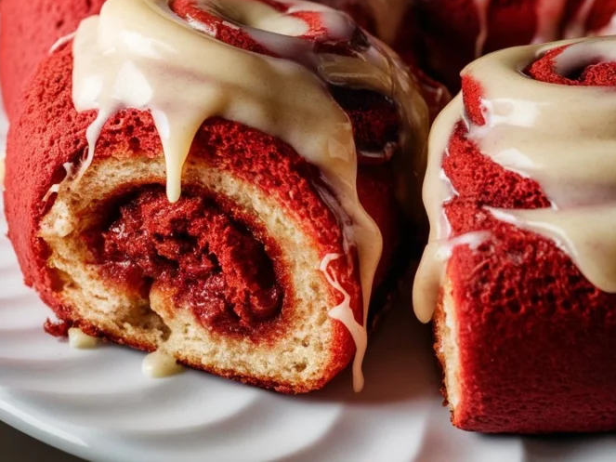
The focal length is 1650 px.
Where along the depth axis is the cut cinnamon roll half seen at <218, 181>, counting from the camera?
11.9 inches
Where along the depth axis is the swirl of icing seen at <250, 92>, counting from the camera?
11.7 inches
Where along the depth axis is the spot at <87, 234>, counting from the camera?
12.3 inches
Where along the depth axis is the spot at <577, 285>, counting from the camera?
11.2 inches
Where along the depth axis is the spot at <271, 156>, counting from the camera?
11.7 inches
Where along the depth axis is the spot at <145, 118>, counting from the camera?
11.8 inches
